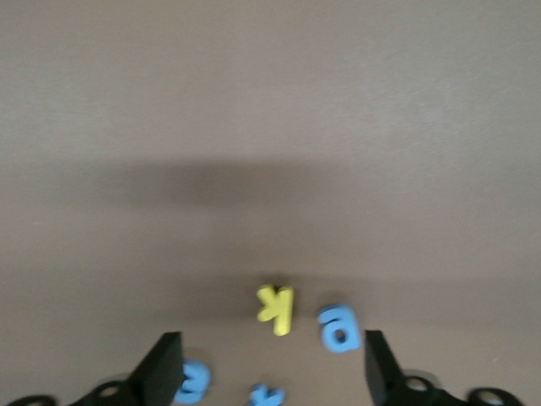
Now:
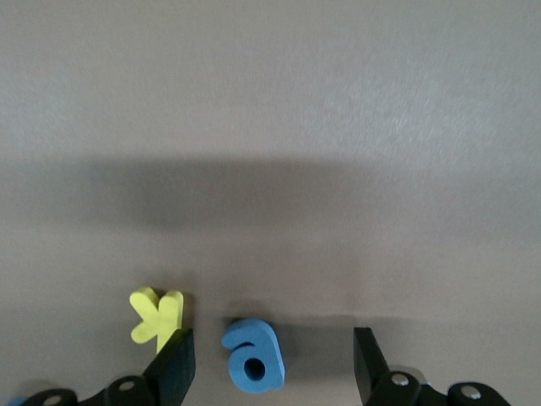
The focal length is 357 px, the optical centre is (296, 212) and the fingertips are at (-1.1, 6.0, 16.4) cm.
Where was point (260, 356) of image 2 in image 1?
[344, 327]
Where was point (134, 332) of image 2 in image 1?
[262, 314]
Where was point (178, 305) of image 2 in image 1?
[290, 295]
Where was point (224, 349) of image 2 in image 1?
[318, 324]
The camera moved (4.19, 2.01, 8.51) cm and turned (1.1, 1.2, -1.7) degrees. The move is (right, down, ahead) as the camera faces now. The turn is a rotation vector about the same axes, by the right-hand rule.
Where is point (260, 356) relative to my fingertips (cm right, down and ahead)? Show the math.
Same point in image 1: (344, 327)
Lens distortion: small
With the camera's turn undone = (344, 327) rotated by (-1.1, -1.2, 1.7) degrees = (333, 336)
Disparity in x = 333 - 260 = 73 px
Pixels from centre = 333 - 296 = 37 px
Depth = (focal length * move right - pixels from centre * move ahead) / disparity = (357 * 4.19 - 37 * 8.51) / 73 = (1495.83 - 314.87) / 73 = 1180.96 / 73 = 16.2 cm
Right of the camera = (x - centre x) * depth / focal length = (260 - 296) * 16.2 / 357 = -1.6 cm
Down from the camera = (y - centre y) * depth / focal length = (356 - 212) * 16.2 / 357 = 6.5 cm
Offset = (right, down, depth) - fingertips = (-1.6, 6.5, 16.2) - (-1.1, 6.0, 16.4) = (-0.5, 0.5, -0.2) cm
Between the fingers? yes
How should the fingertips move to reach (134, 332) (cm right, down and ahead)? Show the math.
Same point in image 1: (262, 314)
Lens distortion: small
With the camera's turn undone = (262, 314) rotated by (-1.1, -1.2, 1.7) degrees = (251, 321)
Disparity in x = 251 - 134 = 117 px
Pixels from centre = 251 - 296 = -45 px
Depth = (focal length * move right - pixels from centre * move ahead) / disparity = (357 * 4.19 - (-45) * 8.51) / 117 = (1495.83 - (-382.95)) / 117 = 1878.78 / 117 = 16.1 cm
Right of the camera = (x - centre x) * depth / focal length = (134 - 296) * 16.1 / 357 = -7.3 cm
Down from the camera = (y - centre y) * depth / focal length = (332 - 212) * 16.1 / 357 = 5.4 cm
Offset = (right, down, depth) - fingertips = (-7.3, 5.4, 16.1) - (-1.1, 6.0, 16.4) = (-6.2, -0.6, -0.3) cm
Between the fingers? no
